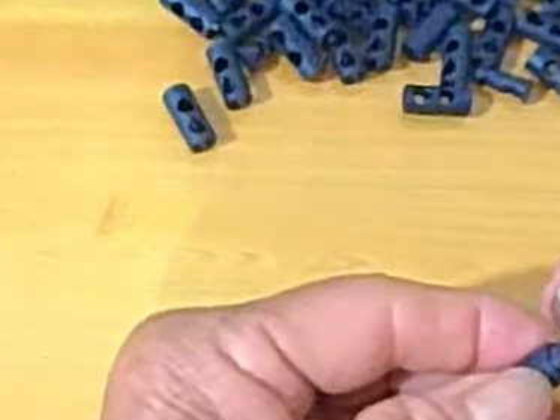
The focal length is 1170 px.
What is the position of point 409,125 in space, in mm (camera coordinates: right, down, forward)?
(34, -23, 312)

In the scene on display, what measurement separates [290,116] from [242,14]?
0.03 meters

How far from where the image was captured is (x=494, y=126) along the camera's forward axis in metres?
0.32

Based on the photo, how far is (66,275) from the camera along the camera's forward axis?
291 mm

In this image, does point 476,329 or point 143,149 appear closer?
point 476,329

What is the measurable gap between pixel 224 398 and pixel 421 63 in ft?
0.44

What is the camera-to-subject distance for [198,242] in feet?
0.97

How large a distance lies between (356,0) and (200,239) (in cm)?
7.9

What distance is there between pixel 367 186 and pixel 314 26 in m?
0.05

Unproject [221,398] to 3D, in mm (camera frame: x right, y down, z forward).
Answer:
(-11, 35, 217)

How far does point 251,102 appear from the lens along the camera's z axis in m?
0.31

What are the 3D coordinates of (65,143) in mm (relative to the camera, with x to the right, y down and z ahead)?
(-57, -18, 307)

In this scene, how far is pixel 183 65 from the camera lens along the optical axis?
0.31m

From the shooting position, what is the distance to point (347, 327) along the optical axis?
0.747 feet

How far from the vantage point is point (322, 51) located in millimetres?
311

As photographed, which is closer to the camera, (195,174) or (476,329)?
(476,329)

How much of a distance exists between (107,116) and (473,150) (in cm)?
9.8

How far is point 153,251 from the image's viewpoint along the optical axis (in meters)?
0.29

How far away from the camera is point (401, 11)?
1.047ft

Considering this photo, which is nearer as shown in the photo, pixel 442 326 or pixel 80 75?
pixel 442 326

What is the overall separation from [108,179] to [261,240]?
0.142 feet
